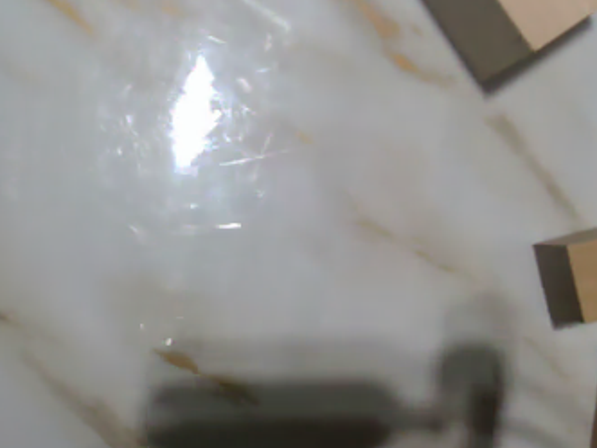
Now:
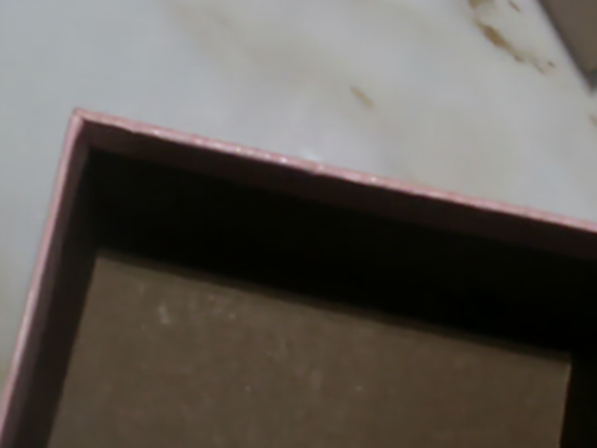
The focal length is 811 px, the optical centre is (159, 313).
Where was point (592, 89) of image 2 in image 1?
[487, 93]
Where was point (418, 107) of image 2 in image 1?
[347, 135]
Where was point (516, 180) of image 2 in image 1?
[430, 183]
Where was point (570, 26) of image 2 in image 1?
[464, 48]
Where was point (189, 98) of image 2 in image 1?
[167, 160]
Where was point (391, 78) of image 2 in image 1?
[323, 115]
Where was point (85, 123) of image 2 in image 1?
moved
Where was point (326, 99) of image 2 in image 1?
[274, 142]
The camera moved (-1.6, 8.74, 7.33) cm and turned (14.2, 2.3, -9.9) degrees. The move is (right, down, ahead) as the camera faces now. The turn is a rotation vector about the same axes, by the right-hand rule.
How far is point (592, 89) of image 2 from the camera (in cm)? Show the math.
Same point in image 1: (487, 93)
Lens distortion: small
Corrected for the turn = (487, 93) rotated by (-14.2, -2.3, 9.9) degrees = (456, 354)
Disparity in y = 354 - 89 = 265 px
Pixels from centre = 354 - 313 = 41 px
Depth = (focal length * move down - pixels from centre * move ahead) / disparity = (811 * 8.74 - 41 * 7.33) / 265 = (7088.14 - 300.53) / 265 = 6787.61 / 265 = 25.6 cm
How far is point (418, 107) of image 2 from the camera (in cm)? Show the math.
Same point in image 1: (347, 135)
Lens distortion: small
Corrected for the turn = (347, 135) rotated by (-14.2, -2.3, 9.9) degrees = (320, 370)
Disparity in y = 370 - 107 = 263 px
Pixels from centre = 370 - 313 = 57 px
Depth = (focal length * move down - pixels from centre * move ahead) / disparity = (811 * 8.74 - 57 * 7.33) / 263 = (7088.14 - 417.81) / 263 = 6670.33 / 263 = 25.4 cm
